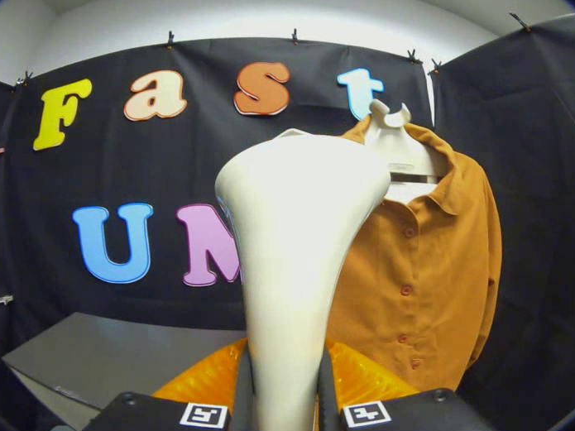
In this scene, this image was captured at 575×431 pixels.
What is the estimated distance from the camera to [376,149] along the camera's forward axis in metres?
0.403

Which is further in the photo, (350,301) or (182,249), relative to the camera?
(182,249)

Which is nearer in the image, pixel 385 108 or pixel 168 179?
pixel 385 108

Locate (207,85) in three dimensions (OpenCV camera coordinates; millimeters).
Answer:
(-305, -573, 895)

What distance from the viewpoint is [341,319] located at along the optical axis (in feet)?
1.269

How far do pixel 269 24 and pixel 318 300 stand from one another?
1.334 meters

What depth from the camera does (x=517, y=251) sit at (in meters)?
0.653

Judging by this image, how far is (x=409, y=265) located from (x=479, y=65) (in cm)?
110.7

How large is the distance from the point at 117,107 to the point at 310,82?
30.27 inches

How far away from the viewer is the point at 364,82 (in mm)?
999

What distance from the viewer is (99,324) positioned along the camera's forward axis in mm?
485

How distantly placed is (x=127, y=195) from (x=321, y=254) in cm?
94.7

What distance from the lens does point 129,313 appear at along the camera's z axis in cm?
85.4

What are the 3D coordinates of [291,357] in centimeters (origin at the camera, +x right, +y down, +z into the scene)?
(0.2, 7.1, 10.3)

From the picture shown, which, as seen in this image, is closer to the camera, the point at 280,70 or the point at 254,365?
the point at 254,365

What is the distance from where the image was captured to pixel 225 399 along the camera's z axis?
0.247 feet

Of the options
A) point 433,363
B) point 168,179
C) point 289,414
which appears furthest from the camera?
point 168,179

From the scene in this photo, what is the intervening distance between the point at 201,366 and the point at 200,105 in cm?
100.1

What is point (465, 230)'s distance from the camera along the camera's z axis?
39.1 cm

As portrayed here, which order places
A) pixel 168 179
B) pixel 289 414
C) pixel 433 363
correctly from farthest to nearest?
pixel 168 179 > pixel 433 363 > pixel 289 414

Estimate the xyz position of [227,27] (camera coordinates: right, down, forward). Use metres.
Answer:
(-0.265, -0.962, 0.899)

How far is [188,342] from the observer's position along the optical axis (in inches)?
18.27

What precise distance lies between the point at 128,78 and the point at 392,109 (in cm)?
111.3
